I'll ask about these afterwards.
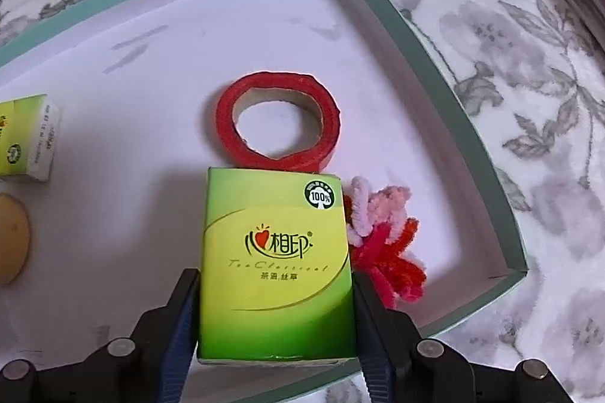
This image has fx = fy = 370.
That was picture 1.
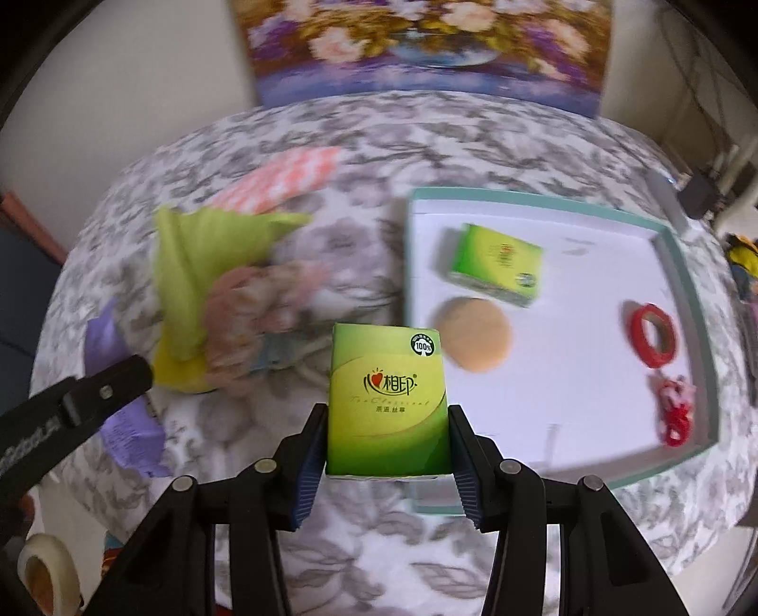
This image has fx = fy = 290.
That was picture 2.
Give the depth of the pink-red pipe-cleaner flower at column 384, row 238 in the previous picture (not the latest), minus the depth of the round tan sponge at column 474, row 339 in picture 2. -4.0 cm
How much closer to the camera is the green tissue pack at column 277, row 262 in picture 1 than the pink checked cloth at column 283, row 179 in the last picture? 6.1 cm
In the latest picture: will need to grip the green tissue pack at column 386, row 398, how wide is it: 4.3 cm
